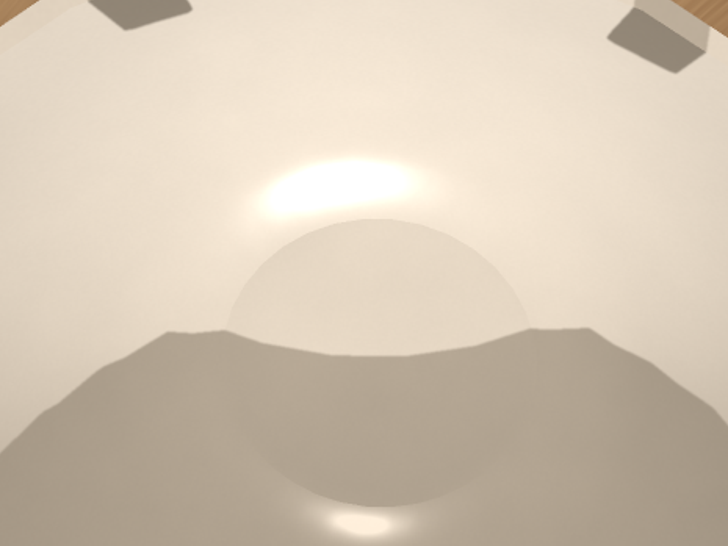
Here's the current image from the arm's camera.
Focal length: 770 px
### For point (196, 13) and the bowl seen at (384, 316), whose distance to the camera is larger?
The bowl seen at (384, 316)

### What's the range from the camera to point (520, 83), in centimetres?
14.3 cm

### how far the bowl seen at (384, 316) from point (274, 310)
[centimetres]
2.7 cm

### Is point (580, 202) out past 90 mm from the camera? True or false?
True

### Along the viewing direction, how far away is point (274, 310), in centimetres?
19.1 cm

